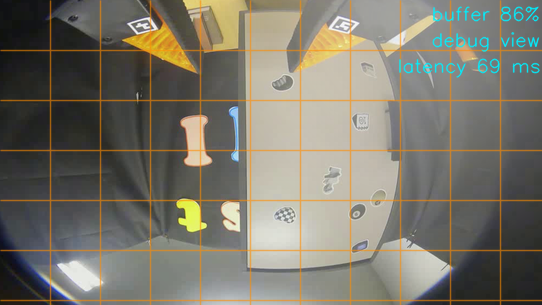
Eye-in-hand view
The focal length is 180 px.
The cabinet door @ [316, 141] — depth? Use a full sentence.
The estimated depth of the cabinet door @ [316, 141] from the camera is 348 millimeters.
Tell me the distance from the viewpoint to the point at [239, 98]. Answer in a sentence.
The camera's distance to the point at [239, 98] comes out to 352 millimeters.
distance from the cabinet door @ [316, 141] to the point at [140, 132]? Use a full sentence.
The distance separating the cabinet door @ [316, 141] and the point at [140, 132] is roughly 775 millimeters.
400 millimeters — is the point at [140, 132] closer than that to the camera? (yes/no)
No.
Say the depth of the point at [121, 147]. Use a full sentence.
From the lens, the point at [121, 147] is about 557 millimeters away.
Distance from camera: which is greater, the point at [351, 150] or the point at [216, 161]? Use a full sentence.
Comparing how far the point at [351, 150] and the point at [216, 161] are from the camera, the farther is the point at [216, 161].
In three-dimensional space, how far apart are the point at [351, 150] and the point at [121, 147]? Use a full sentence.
The point at [351, 150] and the point at [121, 147] sit about 853 millimeters from each other.
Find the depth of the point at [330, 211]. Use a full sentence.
The point at [330, 211] lies at roughly 356 millimeters from the camera.
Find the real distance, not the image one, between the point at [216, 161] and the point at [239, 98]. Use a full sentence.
Measured in 3D, the distance from the point at [216, 161] to the point at [239, 98] is 652 millimeters.
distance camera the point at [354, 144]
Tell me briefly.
The depth at the point at [354, 144] is 343 millimeters.
